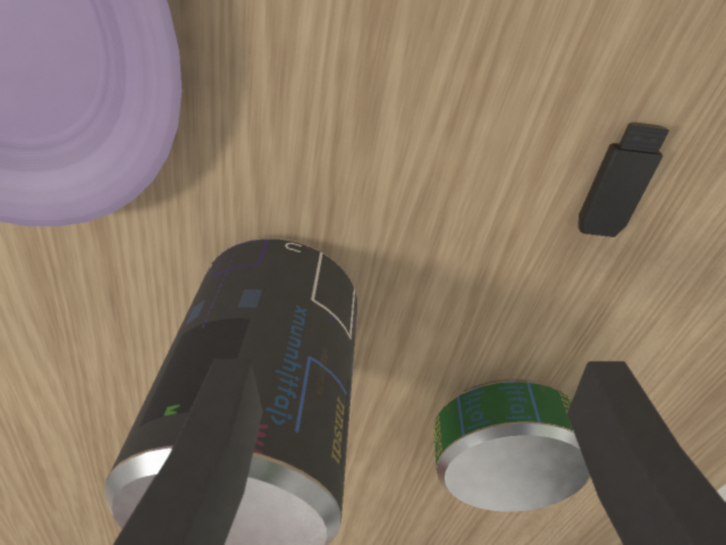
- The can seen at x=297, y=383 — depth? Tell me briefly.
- Looks like 15.7 cm.
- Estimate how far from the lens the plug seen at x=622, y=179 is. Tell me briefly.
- Close to 18.5 cm.
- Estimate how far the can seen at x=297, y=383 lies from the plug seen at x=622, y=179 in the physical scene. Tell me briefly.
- 14.2 cm or so.
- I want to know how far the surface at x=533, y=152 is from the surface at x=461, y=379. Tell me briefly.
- Around 13.5 cm.
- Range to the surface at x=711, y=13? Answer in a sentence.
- It's about 15.6 cm away.
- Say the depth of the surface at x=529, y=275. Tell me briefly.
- 22.4 cm from the camera.
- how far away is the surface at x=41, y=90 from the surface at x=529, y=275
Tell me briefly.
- About 21.0 cm, straight-line.
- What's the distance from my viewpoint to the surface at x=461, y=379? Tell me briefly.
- Somewhere near 27.0 cm.
